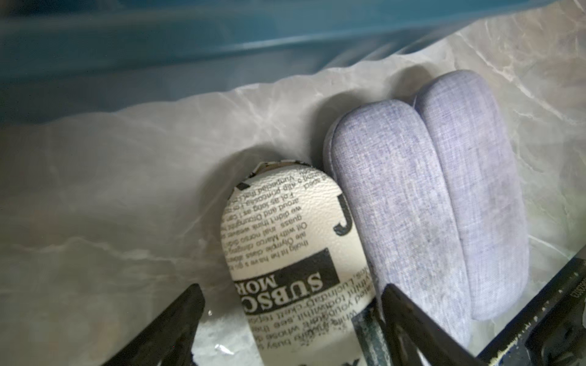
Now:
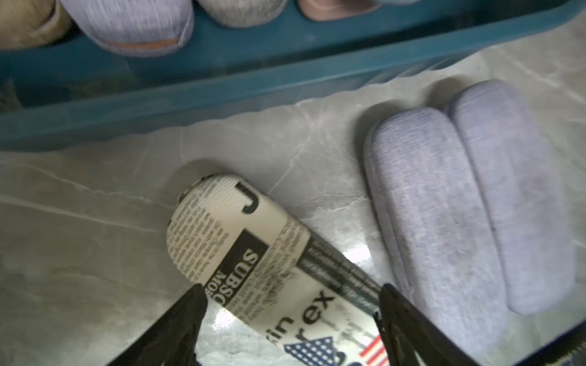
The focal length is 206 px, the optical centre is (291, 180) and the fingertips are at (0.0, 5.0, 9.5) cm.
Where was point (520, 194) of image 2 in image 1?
[488, 201]
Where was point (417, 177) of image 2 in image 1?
[387, 189]
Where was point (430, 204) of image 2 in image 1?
[402, 221]
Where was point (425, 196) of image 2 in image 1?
[396, 212]
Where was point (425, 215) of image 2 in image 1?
[396, 235]
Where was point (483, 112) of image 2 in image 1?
[454, 107]
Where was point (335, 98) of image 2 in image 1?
[289, 84]
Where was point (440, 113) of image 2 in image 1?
[411, 108]
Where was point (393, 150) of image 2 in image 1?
[360, 155]
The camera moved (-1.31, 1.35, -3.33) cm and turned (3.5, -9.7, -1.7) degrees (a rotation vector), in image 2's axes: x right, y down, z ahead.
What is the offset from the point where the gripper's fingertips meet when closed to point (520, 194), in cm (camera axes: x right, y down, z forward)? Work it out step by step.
In image 1: (488, 201)
Lens distortion: small
Corrected for the turn = (488, 201) rotated by (-3.5, 9.7, 1.7) degrees = (570, 228)
Parallax in x = 570 - 520 = 50 px
Pixels from centre = 570 - 291 = 279 px
Depth = (focal length * move right - pixels from centre * move ahead) / parallax = (206 * (-1.31) - 279 * (-3.33)) / 50 = (-269.86 - (-929.07)) / 50 = 659.21 / 50 = 13.2 cm
Right of the camera ~ 14.8 cm
Down from the camera ~ 0.8 cm
From the fingertips = (right, down, depth) - fingertips = (14.8, 0.8, 13.2) - (0.0, 5.0, 9.5) = (14.8, -4.2, 3.7) cm
Would the fingertips close on that exact spot? no
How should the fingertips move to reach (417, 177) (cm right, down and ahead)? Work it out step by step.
In image 1: (387, 189)
Lens distortion: small
Corrected for the turn = (387, 189) rotated by (-3.5, 9.7, 1.7) degrees = (434, 207)
Parallax in y = 207 - 177 = 30 px
Pixels from centre = 207 - 180 = 27 px
Depth = (focal length * move down - pixels from centre * move ahead) / parallax = (206 * 1.35 - 27 * (-3.33)) / 30 = (278.1 - (-89.91)) / 30 = 368.01 / 30 = 12.3 cm
Right of the camera = (x - centre x) * depth / focal length = (417 - 291) * 12.3 / 206 = 7.5 cm
Down from the camera = (y - centre y) * depth / focal length = (177 - 180) * 12.3 / 206 = -0.2 cm
From the fingertips = (right, down, depth) - fingertips = (7.5, -0.2, 12.3) - (0.0, 5.0, 9.5) = (7.5, -5.2, 2.8) cm
Would the fingertips close on that exact spot? no
